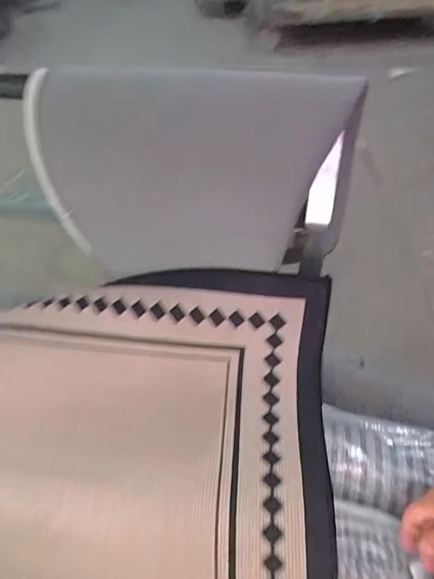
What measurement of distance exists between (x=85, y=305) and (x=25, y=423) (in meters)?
0.192

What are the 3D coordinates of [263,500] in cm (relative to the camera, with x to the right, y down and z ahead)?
(6.1, 27.3, 53.7)

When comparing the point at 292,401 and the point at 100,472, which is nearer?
the point at 100,472

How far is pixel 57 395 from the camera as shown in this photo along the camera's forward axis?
0.619 m

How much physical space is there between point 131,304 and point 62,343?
0.397 ft

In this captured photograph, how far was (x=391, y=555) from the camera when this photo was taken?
0.506 m

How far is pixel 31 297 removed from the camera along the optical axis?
0.960 metres

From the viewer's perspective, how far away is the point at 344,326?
1313mm

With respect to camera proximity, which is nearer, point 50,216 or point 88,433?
point 88,433

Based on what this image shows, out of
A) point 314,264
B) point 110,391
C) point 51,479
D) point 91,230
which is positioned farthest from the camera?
point 314,264

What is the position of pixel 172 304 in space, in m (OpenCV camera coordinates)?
(-0.070, 0.023, 0.647)

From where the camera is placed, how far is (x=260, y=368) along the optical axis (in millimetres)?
661

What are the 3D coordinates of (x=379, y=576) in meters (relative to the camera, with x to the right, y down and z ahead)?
(0.198, 0.349, 0.505)

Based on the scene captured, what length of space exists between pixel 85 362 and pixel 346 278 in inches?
66.34

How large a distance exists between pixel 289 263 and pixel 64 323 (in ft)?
1.683

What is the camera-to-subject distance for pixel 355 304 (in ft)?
4.340

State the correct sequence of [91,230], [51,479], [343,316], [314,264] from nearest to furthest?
[51,479]
[91,230]
[314,264]
[343,316]

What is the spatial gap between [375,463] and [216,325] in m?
0.298

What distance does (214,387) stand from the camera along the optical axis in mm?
640

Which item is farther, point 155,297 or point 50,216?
point 50,216

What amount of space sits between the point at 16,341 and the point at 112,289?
16.3 cm

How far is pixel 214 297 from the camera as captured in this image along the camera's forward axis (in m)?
0.644

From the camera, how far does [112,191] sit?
636mm
